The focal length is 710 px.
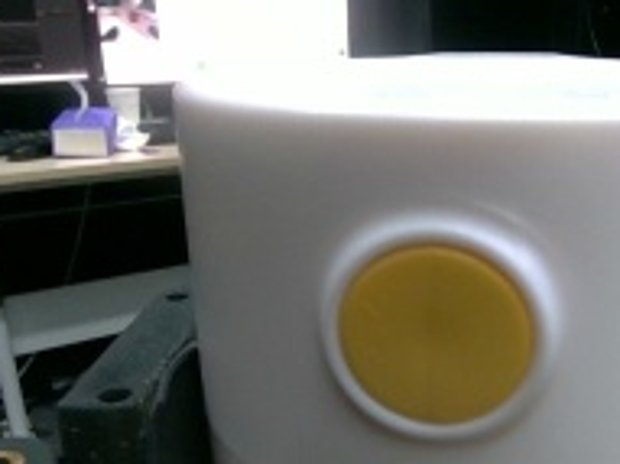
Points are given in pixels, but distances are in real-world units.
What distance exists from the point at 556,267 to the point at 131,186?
183.1 centimetres

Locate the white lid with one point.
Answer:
(488, 348)

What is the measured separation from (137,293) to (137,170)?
51.2cm

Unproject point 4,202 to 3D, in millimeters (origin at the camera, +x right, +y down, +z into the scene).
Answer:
(-676, -62, 1653)

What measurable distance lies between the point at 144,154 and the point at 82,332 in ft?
1.83

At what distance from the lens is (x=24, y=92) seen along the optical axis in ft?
5.46

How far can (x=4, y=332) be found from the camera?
5.339 feet

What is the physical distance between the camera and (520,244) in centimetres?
4.3

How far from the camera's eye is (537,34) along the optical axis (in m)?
1.44

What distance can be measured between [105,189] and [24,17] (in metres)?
0.42

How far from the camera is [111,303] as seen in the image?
1.76 m

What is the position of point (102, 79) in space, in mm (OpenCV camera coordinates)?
(-466, -343, 1682)

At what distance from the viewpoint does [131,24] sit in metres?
1.68

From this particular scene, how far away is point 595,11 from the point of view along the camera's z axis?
1353 millimetres

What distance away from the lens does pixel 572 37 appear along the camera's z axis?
1361mm
